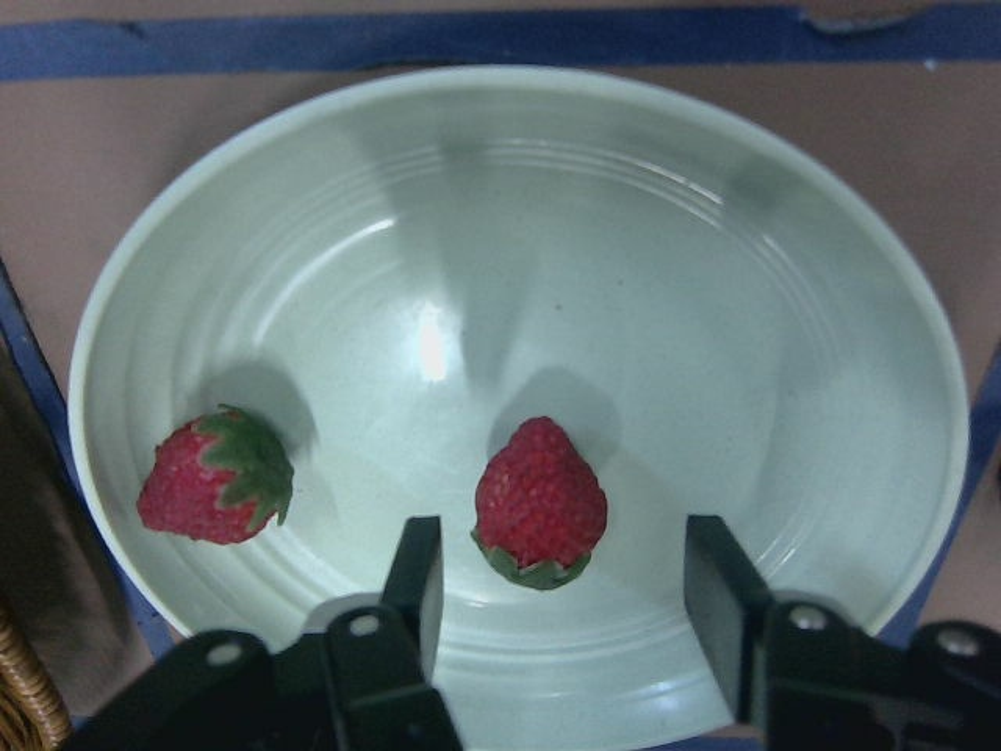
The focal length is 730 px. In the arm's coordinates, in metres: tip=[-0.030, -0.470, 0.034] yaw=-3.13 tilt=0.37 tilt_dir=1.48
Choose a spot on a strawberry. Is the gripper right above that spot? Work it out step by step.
Strawberry: pixel (216, 484)
Going straight down, the gripper lands at: (565, 503)
Offset right in the picture ≈ -0.077 m
Offset up in the picture ≈ 0.013 m
Picture right, in the arm's axes = (cos(yaw), sin(yaw)) = (cos(-3.13), sin(-3.13)) = (-1.000, -0.012)
Picture up, in the arm's axes = (-sin(yaw), cos(yaw)) = (0.012, -1.000)
Move = offset right × picture right + offset up × picture up = -0.077 × (-1.000, -0.012) + 0.013 × (0.012, -1.000) = (0.077, -0.012) m
Target = tip + move = (-0.030, -0.470) + (0.077, -0.012) = (0.047, -0.482) m
Distance to move = √(0.077² + (-0.012)²) = 0.078 m
Lined up (within 0.02 m)? 0.078 ≥ 0.02, so no
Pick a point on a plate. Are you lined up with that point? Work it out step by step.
Plate: pixel (429, 258)
Going straight down, the gripper lands at: (565, 503)
Offset right in the picture ≈ -0.029 m
Offset up in the picture ≈ 0.056 m
Picture right, in the arm's axes = (cos(yaw), sin(yaw)) = (cos(-3.13), sin(-3.13)) = (-1.000, -0.012)
Picture up, in the arm's axes = (-sin(yaw), cos(yaw)) = (0.012, -1.000)
Move = offset right × picture right + offset up × picture up = -0.029 × (-1.000, -0.012) + 0.056 × (0.012, -1.000) = (0.030, -0.056) m
Target = tip + move = (-0.030, -0.470) + (0.030, -0.056) = (0.000, -0.526) m
Distance to move = √(0.030² + (-0.056)²) = 0.064 m
Lined up (within 0.02 m)? 0.064 ≥ 0.02, so no
